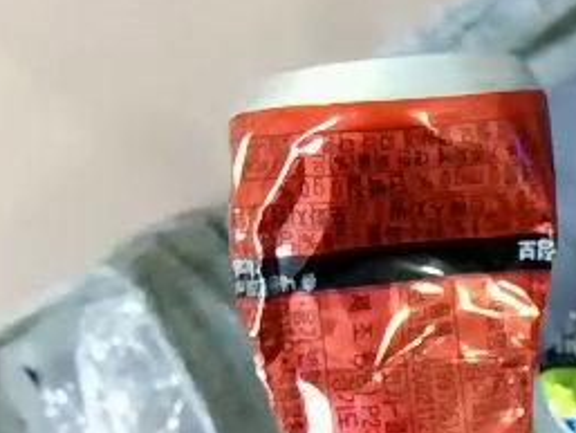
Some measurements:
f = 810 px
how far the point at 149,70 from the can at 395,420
0.335 m

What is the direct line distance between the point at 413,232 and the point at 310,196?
0.014 m

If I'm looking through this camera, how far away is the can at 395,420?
0.108 m

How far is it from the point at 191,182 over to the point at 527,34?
0.217 m

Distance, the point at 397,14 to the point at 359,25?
0.019 m

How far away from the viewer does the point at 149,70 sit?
0.415 m

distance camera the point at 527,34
0.241 m

